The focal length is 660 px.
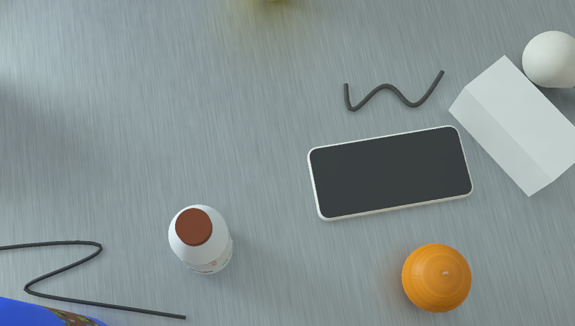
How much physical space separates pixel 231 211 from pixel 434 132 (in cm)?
22.4

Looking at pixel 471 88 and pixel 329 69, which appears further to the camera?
pixel 329 69

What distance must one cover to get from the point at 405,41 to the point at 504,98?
0.137 m

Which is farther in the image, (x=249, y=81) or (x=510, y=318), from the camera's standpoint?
(x=249, y=81)

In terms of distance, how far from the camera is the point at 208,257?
1.875ft

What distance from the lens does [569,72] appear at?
26.27 inches

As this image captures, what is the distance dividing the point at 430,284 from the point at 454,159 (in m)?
0.147

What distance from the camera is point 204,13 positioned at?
0.731 meters

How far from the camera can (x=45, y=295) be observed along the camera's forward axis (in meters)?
0.639

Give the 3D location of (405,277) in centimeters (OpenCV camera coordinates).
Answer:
(10.9, 10.6, 61.4)

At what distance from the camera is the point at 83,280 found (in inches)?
25.47

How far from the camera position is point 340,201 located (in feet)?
2.182

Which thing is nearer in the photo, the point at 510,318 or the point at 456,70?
the point at 510,318

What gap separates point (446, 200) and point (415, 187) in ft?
0.111

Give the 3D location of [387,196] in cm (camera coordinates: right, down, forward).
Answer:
(10.0, 3.4, 66.7)

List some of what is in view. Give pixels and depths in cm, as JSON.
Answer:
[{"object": "phone", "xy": [389, 172], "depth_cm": 67.4}, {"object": "block", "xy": [517, 125], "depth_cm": 63.2}]

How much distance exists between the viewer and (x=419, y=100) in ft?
2.304

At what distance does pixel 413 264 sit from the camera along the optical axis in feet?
1.996
